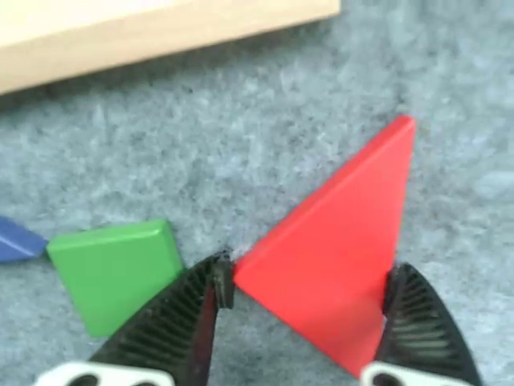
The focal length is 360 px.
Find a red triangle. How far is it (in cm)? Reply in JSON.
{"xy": [318, 269], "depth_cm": 10.5}
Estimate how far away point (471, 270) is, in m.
0.117
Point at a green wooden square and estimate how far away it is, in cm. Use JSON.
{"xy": [113, 268], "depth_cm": 10.6}
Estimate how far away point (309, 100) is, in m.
0.096
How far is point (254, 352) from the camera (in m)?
0.131
